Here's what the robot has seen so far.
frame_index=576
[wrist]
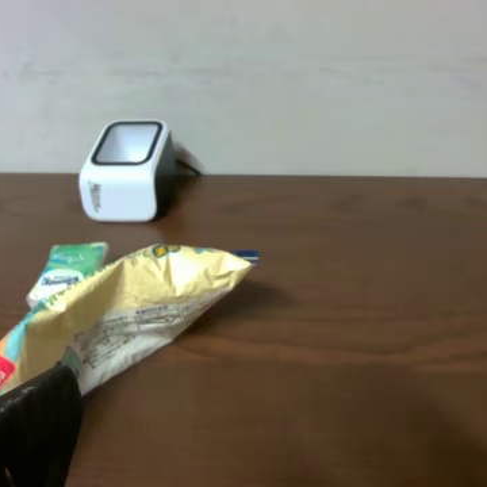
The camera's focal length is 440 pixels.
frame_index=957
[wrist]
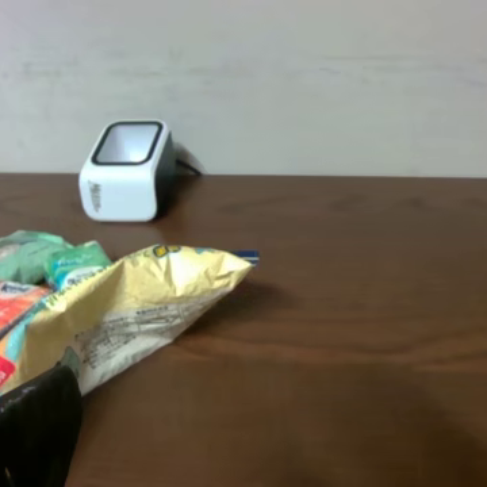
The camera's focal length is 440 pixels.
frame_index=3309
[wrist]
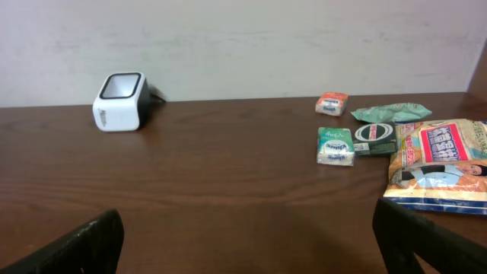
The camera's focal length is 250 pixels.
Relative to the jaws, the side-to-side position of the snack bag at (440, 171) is 24.0 centimeters right.
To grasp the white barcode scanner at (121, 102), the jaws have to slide left.
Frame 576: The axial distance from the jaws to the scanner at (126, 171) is 39.7 centimeters.
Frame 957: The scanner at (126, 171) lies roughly 44.2 centimeters from the fingertips.
